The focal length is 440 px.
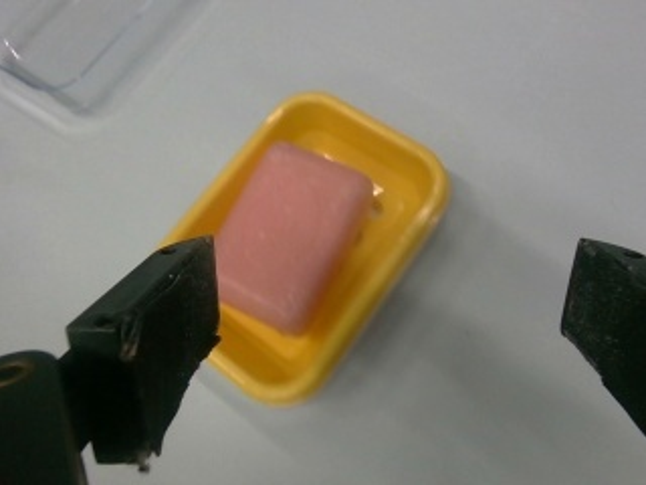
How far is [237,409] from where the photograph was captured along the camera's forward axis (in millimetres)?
208

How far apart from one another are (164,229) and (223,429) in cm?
10.8

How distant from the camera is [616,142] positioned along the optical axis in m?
0.223

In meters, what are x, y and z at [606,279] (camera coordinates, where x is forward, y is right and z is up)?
(0.080, 0.054, -0.007)

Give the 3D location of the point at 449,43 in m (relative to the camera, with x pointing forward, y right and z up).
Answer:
(0.256, 0.075, 0.118)

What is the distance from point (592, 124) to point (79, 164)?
11.42 inches

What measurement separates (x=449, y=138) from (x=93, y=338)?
21.2 cm

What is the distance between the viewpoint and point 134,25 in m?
0.291

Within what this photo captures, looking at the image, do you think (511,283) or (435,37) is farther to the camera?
(435,37)

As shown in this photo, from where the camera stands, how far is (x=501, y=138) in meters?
0.232

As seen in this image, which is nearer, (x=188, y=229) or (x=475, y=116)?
(x=188, y=229)

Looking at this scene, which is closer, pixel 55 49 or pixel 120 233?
pixel 120 233

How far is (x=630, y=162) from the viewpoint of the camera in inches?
8.61

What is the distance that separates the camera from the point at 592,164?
0.725 feet

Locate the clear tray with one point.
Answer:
(61, 39)

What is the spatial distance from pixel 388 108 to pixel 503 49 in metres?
0.077

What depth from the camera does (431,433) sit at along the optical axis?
193 millimetres

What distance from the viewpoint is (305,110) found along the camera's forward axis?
0.215m

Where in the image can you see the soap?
(287, 233)
